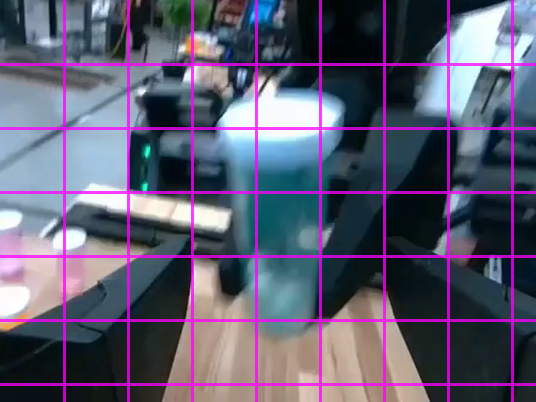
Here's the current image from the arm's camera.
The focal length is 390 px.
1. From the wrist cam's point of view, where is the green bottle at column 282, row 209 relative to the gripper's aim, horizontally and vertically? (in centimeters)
left by 0.5, then up by 1.8
